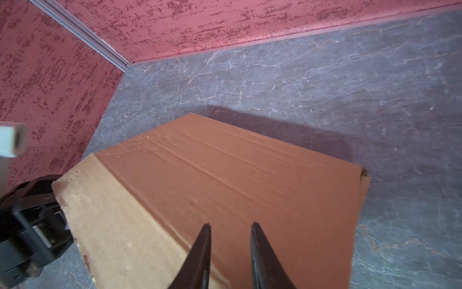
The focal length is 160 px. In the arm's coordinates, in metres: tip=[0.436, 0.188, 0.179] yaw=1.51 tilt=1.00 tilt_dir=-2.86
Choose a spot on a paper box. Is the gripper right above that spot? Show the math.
Paper box: pixel (225, 169)
Spot straight below the gripper: (246, 232)
Error right in the image ≈ -0.032 m
Error up in the image ≈ 0.055 m
Image right, in the arm's axes = (cos(yaw), sin(yaw)) = (cos(1.51), sin(1.51)) = (0.061, 0.998)
Image up, in the arm's axes = (-sin(yaw), cos(yaw)) = (-0.998, 0.061)
Move = error right · image right + error up · image up = -0.032 · (0.061, 0.998) + 0.055 · (-0.998, 0.061) = (-0.057, -0.029) m
New position = tip + move = (0.436, 0.188) + (-0.057, -0.029) = (0.379, 0.159) m
Distance to move = √((-0.057)² + (-0.029)²) = 0.064 m
Lined up (within 0.02 m)? 0.064 ≥ 0.02, so no
